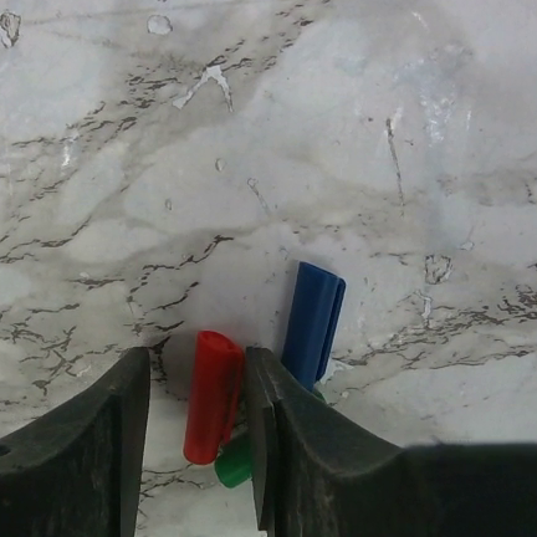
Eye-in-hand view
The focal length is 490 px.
- Q: how far are the fingertips from the green cap at column 233, row 463?
- Approximately 3.6 cm.
- How big is the gap between the gripper tips and the red cap at column 219, row 357?
- Approximately 0.8 cm.
